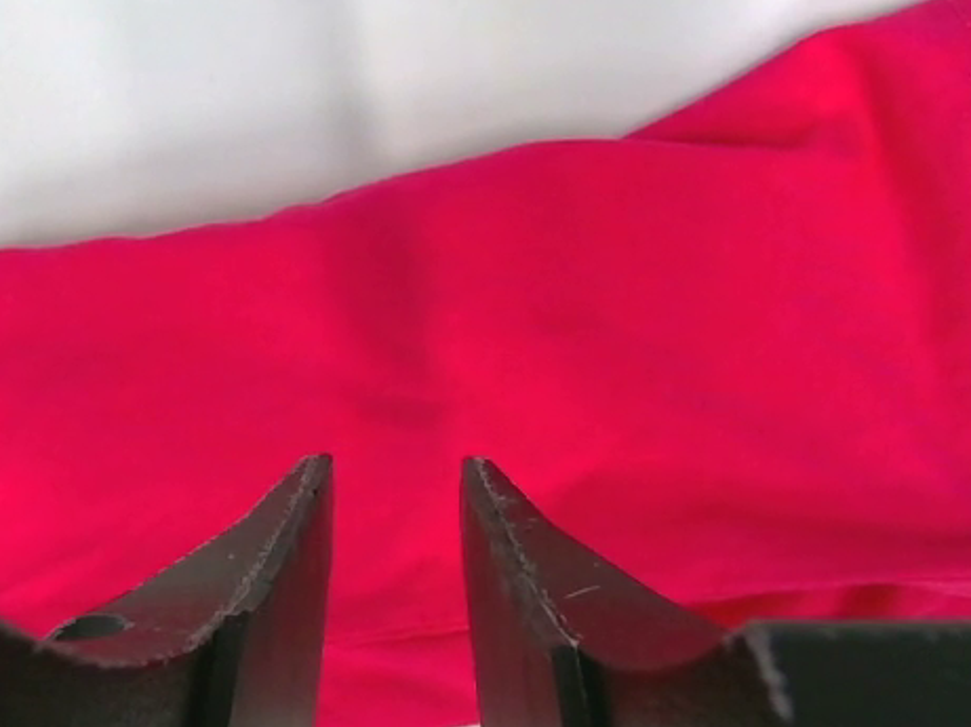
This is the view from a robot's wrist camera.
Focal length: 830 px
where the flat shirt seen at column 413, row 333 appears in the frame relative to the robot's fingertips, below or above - Above.
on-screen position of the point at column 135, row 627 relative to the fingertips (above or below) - Below.
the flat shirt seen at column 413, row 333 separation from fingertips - 10 cm.
